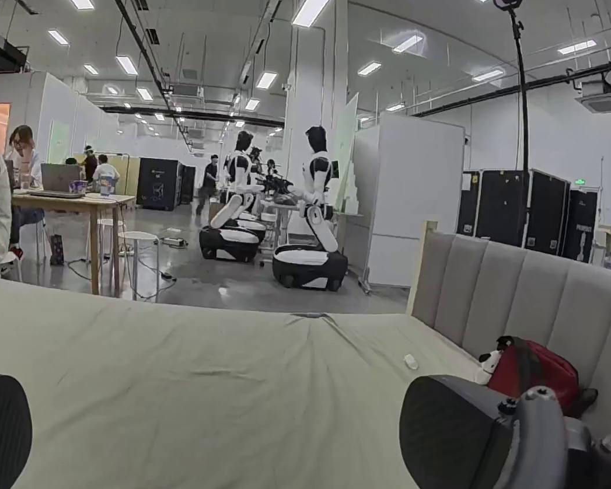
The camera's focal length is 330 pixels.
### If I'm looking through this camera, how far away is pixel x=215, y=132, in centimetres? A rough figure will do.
754 cm from the camera.

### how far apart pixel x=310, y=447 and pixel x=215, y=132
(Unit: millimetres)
roughly 7961 mm

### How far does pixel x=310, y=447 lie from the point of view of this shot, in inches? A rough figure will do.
Maybe 21 in.

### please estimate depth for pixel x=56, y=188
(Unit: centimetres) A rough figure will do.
It's about 171 cm away.

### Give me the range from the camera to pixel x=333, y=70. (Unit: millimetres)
Around 5703 mm.

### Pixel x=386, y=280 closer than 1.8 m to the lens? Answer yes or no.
no

